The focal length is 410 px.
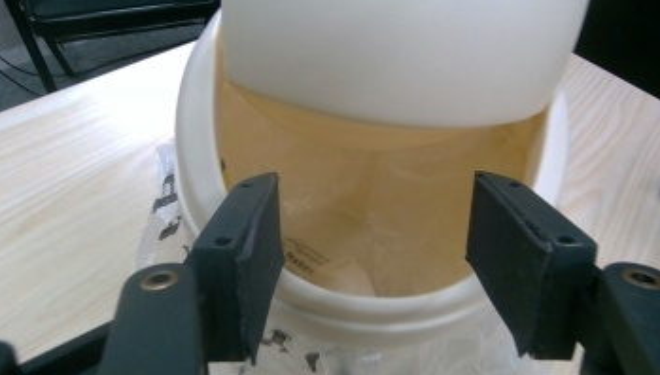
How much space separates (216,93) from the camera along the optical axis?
0.113 metres

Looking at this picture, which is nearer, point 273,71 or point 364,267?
point 273,71

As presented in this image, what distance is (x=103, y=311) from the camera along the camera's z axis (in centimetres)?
23.3

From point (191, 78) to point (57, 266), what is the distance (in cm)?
19.6

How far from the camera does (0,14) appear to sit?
3.768 feet

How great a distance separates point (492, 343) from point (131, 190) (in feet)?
0.792

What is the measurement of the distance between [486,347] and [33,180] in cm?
29.6

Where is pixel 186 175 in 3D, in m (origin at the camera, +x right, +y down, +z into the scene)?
(-0.040, -0.003, 0.115)

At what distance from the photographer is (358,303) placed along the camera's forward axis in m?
0.108

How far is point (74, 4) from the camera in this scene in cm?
79.5

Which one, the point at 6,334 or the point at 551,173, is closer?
the point at 551,173

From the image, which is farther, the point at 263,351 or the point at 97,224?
the point at 97,224

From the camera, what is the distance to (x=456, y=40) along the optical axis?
0.296ft

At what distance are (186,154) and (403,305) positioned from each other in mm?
72

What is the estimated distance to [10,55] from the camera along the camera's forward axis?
1.157 metres

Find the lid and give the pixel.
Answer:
[399, 27]

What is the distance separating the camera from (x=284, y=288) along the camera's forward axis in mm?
110

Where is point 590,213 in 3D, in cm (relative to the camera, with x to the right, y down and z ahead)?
(20.7, 2.0, 32.0)
